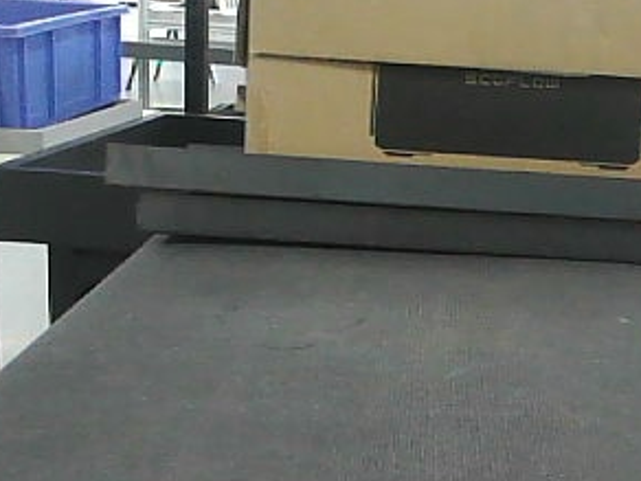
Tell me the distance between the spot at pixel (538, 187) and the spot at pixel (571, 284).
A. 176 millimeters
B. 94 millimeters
B
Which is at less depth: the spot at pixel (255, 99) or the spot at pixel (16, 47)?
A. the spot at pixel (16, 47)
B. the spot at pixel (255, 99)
B
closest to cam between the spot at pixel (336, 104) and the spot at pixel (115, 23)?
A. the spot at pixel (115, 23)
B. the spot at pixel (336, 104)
B
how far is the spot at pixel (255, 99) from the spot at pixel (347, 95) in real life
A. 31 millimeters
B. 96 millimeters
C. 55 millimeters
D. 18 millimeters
B
